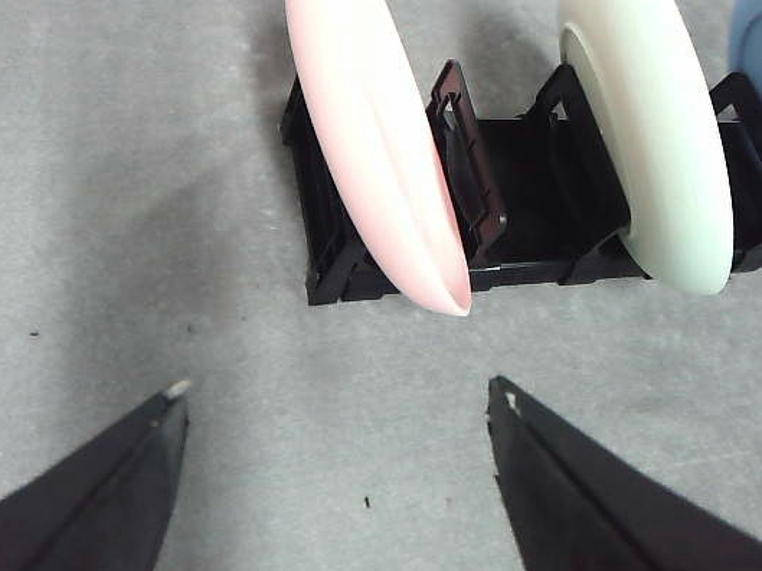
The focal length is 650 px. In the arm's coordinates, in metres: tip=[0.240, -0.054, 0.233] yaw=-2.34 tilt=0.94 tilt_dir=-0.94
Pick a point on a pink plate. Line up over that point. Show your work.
Pink plate: pixel (362, 94)
Where the gripper would land: (237, 549)
Error right in the picture ≈ 0.018 m
Error up in the picture ≈ 0.129 m
Picture right, in the arm's axes = (cos(yaw), sin(yaw)) = (cos(-2.34), sin(-2.34)) = (-0.696, -0.718)
Picture up, in the arm's axes = (-sin(yaw), cos(yaw)) = (0.718, -0.696)
Move = error right × picture right + error up × picture up = 0.018 × (-0.696, -0.718) + 0.129 × (0.718, -0.696) = (0.080, -0.103) m
Target = tip + move = (0.240, -0.054) + (0.080, -0.103) = (0.320, -0.157) m
Length of the move = √(0.080² + (-0.103)²) = 0.130 m
Lined up to begin with (within 0.02 m)? 0.130 ≥ 0.02, so no
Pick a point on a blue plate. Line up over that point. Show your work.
Blue plate: pixel (758, 33)
Where the gripper would land: (237, 549)
Error right in the picture ≈ 0.286 m
Error up in the picture ≈ 0.284 m
Picture right, in the arm's axes = (cos(yaw), sin(yaw)) = (cos(-2.34), sin(-2.34)) = (-0.696, -0.718)
Picture up, in the arm's axes = (-sin(yaw), cos(yaw)) = (0.718, -0.696)
Move = error right × picture right + error up × picture up = 0.286 × (-0.696, -0.718) + 0.284 × (0.718, -0.696) = (0.005, -0.403) m
Target = tip + move = (0.240, -0.054) + (0.005, -0.403) = (0.245, -0.457) m
Length of the move = √(0.005² + (-0.403)²) = 0.403 m
Lined up to begin with (within 0.02 m)? 0.403 ≥ 0.02, so no
